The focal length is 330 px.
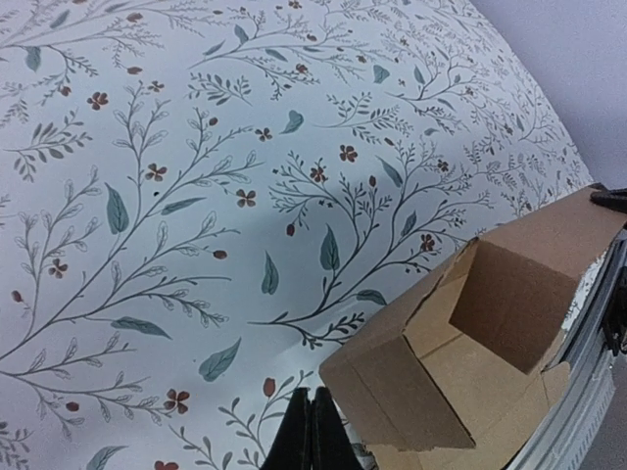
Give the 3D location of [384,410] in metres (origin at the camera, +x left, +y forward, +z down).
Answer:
(-0.034, 0.136, 0.083)

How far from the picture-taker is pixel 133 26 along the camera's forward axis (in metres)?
0.230

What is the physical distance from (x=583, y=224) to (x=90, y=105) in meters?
0.317

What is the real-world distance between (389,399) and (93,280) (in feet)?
0.554

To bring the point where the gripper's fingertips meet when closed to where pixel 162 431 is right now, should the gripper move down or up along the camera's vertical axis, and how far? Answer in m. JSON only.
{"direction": "down", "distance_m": 0.059}

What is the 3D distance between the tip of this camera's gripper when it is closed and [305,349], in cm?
10.6

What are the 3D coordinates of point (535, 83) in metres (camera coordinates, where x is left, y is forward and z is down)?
(-0.443, 0.513, -0.289)

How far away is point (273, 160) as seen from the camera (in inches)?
9.19

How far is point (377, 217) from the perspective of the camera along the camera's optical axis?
0.249 meters

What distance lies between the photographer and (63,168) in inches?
6.89

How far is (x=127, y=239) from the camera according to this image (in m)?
0.179

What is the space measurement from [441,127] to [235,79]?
21.1 centimetres

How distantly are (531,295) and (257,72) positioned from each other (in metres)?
0.253

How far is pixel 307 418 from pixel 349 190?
0.631ft

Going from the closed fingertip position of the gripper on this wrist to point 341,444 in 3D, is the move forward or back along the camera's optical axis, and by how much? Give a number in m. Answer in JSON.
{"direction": "back", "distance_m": 0.029}

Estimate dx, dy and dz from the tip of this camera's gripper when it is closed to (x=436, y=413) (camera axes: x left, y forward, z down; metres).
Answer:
(-0.048, 0.017, 0.018)

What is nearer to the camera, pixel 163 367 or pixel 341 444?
pixel 341 444

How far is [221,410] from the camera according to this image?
0.166 m

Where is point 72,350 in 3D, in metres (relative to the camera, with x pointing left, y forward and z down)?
(0.133, 0.146, 0.067)

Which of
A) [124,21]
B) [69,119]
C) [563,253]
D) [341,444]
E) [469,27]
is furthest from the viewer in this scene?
[469,27]

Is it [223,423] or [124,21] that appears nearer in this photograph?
[223,423]

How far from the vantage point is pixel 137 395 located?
0.152 metres

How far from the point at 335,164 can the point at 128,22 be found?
22.9 centimetres

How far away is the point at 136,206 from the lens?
0.615 feet

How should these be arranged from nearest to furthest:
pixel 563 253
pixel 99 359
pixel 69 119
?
pixel 563 253 < pixel 99 359 < pixel 69 119

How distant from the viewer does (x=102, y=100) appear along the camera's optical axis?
20.0 cm

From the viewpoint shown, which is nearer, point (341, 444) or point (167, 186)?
point (341, 444)
